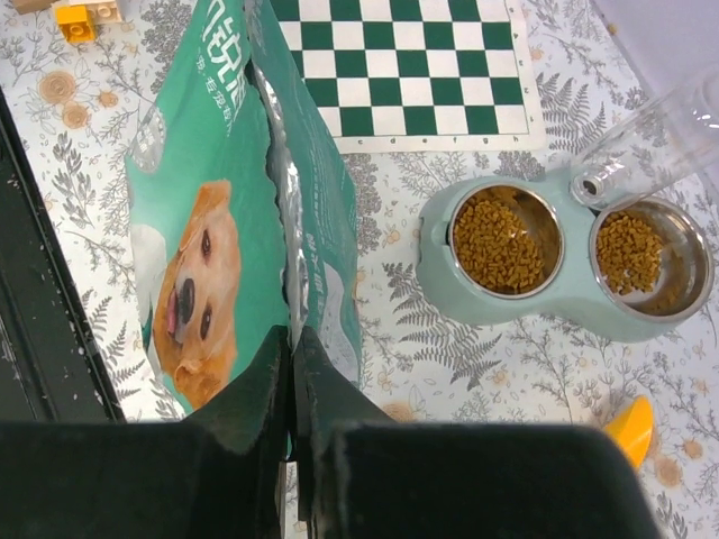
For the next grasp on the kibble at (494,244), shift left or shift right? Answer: right
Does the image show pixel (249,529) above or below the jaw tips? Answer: below
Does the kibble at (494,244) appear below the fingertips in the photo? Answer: no
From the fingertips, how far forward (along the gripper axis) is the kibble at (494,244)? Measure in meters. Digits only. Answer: 0.265
